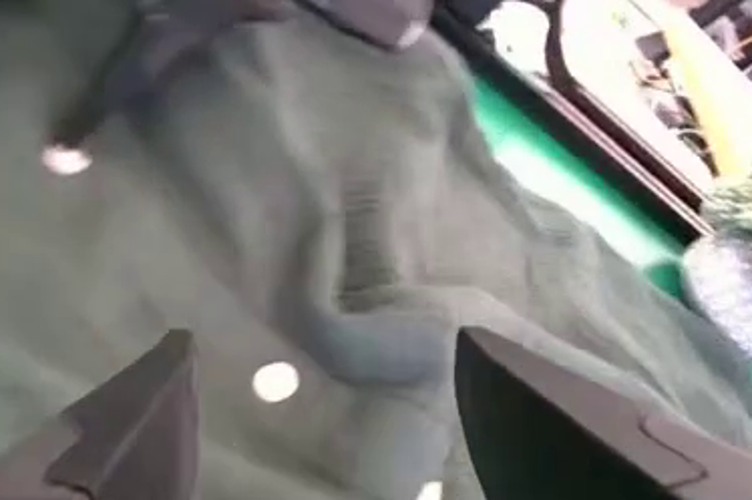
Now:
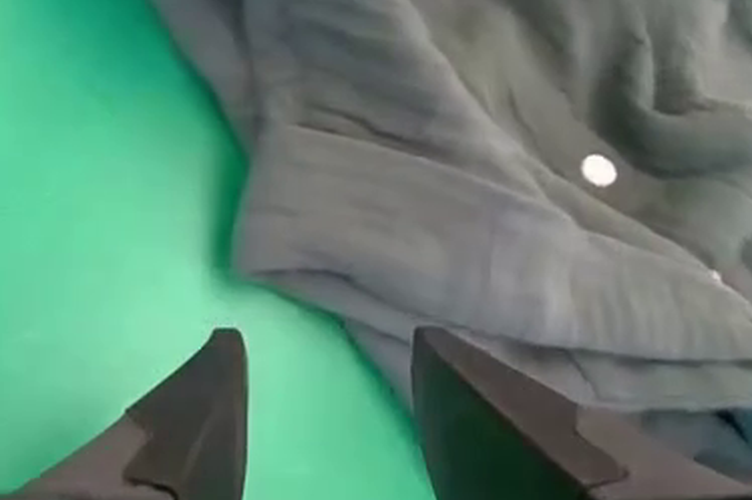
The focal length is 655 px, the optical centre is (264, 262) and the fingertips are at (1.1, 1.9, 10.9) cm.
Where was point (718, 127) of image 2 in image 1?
[404, 330]
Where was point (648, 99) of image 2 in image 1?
[331, 295]
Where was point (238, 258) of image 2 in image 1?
out of view
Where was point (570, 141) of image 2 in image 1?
[238, 350]
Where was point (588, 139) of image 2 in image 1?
[263, 343]
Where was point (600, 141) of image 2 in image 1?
[280, 343]
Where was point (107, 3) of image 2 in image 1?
out of view
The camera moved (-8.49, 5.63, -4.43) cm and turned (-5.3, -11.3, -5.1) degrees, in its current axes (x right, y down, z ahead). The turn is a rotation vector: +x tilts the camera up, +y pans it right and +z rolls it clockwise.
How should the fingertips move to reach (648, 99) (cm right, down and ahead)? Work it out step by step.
Match in image 1: (331, 295)
Lens distortion: small
Corrected for the turn = (331, 295) rotated by (5.3, 11.3, 5.1) degrees = (465, 246)
Parallax in x = 465 - 648 = -183 px
Pixels from centre = 465 - 264 = 201 px
Depth = (focal length * move right - pixels from centre * move ahead) / parallax = (655 * (-8.49) - 201 * (-4.43)) / (-183) = (-5560.95 - (-890.43)) / (-183) = -4670.52 / (-183) = 25.5 cm
Right of the camera: about 15.1 cm
Down from the camera: about -6.4 cm
From the fingertips = (right, down, depth) - fingertips = (15.1, -6.4, 25.5) - (1.1, 1.9, 10.9) = (14.0, -8.3, 14.6) cm
If I closed now, would that point be between the fingertips? no
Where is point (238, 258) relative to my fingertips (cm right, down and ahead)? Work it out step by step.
Match in image 1: out of view, so can't triangulate
Depth by eye: about 16.8 cm
Right of the camera = (x - centre x) * depth / focal length = (238 - 264) * 16.8 / 655 = -0.7 cm
Down from the camera = (y - centre y) * depth / focal length = (258 - 262) * 16.8 / 655 = -0.1 cm
From the fingertips = (right, down, depth) - fingertips = (-0.7, -0.1, 16.8) - (1.1, 1.9, 10.9) = (-1.8, -2.0, 5.9) cm
If I closed now, would that point be between the fingertips? no
